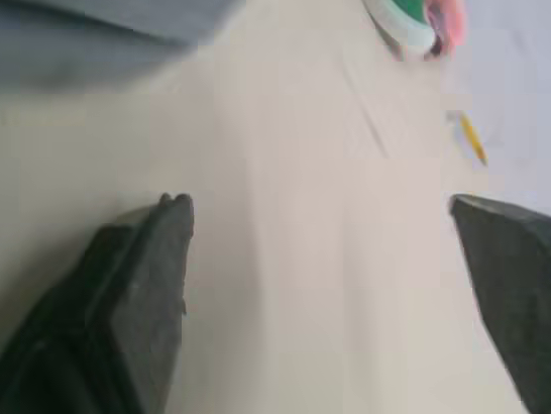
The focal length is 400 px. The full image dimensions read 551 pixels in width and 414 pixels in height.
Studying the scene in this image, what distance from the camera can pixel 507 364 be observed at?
7.5 cm

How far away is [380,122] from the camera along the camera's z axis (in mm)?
262

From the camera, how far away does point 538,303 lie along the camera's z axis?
66 mm

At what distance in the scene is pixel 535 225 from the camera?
0.07 meters

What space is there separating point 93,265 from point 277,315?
0.228 feet

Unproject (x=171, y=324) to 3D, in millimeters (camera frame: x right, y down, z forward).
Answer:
(-20, 22, 75)

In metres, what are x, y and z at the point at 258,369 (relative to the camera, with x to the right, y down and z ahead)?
(-0.004, 0.042, 0.103)

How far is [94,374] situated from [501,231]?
0.07 meters

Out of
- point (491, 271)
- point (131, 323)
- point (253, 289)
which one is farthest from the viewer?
point (253, 289)

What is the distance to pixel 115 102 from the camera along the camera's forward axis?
0.309 feet

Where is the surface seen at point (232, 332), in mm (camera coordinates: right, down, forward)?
(-11, 31, 100)

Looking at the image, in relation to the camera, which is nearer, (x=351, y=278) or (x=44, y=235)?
(x=44, y=235)

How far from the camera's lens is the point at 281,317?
119 mm

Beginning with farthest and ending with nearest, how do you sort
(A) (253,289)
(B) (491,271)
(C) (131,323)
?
(A) (253,289) → (B) (491,271) → (C) (131,323)

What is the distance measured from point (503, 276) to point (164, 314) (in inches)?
2.56

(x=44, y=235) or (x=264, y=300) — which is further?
(x=264, y=300)

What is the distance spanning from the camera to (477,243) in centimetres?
8.6

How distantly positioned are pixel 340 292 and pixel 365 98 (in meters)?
0.15

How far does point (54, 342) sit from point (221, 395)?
46mm

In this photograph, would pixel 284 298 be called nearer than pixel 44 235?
No

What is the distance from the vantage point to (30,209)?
0.246 ft

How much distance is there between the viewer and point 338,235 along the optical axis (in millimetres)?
165
